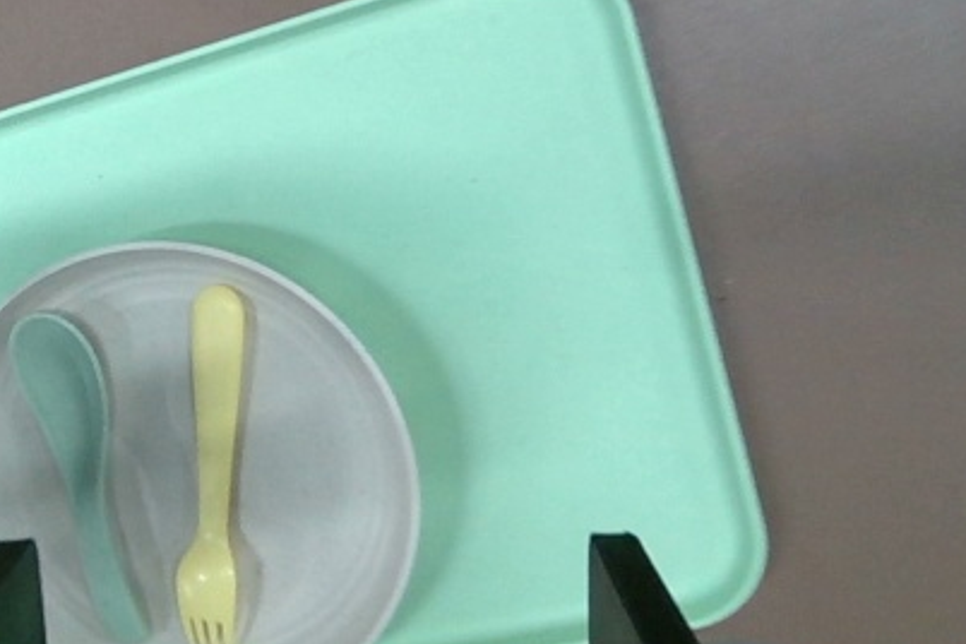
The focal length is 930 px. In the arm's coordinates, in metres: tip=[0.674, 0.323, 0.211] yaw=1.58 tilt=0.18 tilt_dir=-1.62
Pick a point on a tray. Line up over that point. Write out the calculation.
Tray: at (433, 150)
Spot straight below the gripper: (438, 310)
Gap right in the picture ≈ -0.001 m
Gap up in the picture ≈ 0.062 m
Picture right, in the arm's axes = (cos(yaw), sin(yaw)) = (cos(1.58), sin(1.58)) = (-0.009, 1.000)
Picture up, in the arm's axes = (-sin(yaw), cos(yaw)) = (-1.000, -0.009)
Move = gap right · picture right + gap up · picture up = -0.001 · (-0.009, 1.000) + 0.062 · (-1.000, -0.009) = (-0.062, -0.002) m
Target = tip + move = (0.674, 0.323) + (-0.062, -0.002) = (0.612, 0.321) m
Distance to move = √((-0.062)² + (-0.002)²) = 0.062 m
Lined up before moving (within 0.02 m)? 0.062 ≥ 0.02, so no
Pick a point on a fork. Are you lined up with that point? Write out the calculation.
Fork: at (210, 575)
Spot straight below the gripper: (438, 310)
Gap right in the picture ≈ -0.092 m
Gap up in the picture ≈ -0.110 m
Picture right, in the arm's axes = (cos(yaw), sin(yaw)) = (cos(1.58), sin(1.58)) = (-0.009, 1.000)
Picture up, in the arm's axes = (-sin(yaw), cos(yaw)) = (-1.000, -0.009)
Move = gap right · picture right + gap up · picture up = -0.092 · (-0.009, 1.000) + (-0.110) · (-1.000, -0.009) = (0.111, -0.091) m
Target = tip + move = (0.674, 0.323) + (0.111, -0.091) = (0.785, 0.232) m
Distance to move = √(0.111² + (-0.091)²) = 0.144 m
Lined up (within 0.02 m)? 0.144 ≥ 0.02, so no
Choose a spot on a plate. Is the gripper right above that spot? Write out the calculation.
Plate: at (328, 460)
Spot straight below the gripper: (438, 310)
Gap right in the picture ≈ -0.045 m
Gap up in the picture ≈ -0.062 m
Picture right, in the arm's axes = (cos(yaw), sin(yaw)) = (cos(1.58), sin(1.58)) = (-0.009, 1.000)
Picture up, in the arm's axes = (-sin(yaw), cos(yaw)) = (-1.000, -0.009)
Move = gap right · picture right + gap up · picture up = -0.045 · (-0.009, 1.000) + (-0.062) · (-1.000, -0.009) = (0.062, -0.044) m
Target = tip + move = (0.674, 0.323) + (0.062, -0.044) = (0.736, 0.279) m
Distance to move = √(0.062² + (-0.044)²) = 0.076 m
Lined up (within 0.02 m)? 0.076 ≥ 0.02, so no
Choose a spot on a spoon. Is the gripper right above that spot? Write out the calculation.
Spoon: at (54, 359)
Spot straight below the gripper: (438, 310)
Gap right in the picture ≈ -0.150 m
Gap up in the picture ≈ -0.019 m
Picture right, in the arm's axes = (cos(yaw), sin(yaw)) = (cos(1.58), sin(1.58)) = (-0.009, 1.000)
Picture up, in the arm's axes = (-sin(yaw), cos(yaw)) = (-1.000, -0.009)
Move = gap right · picture right + gap up · picture up = -0.150 · (-0.009, 1.000) + (-0.019) · (-1.000, -0.009) = (0.020, -0.150) m
Target = tip + move = (0.674, 0.323) + (0.020, -0.150) = (0.694, 0.173) m
Distance to move = √(0.020² + (-0.150)²) = 0.151 m
Lined up (within 0.02 m)? 0.151 ≥ 0.02, so no
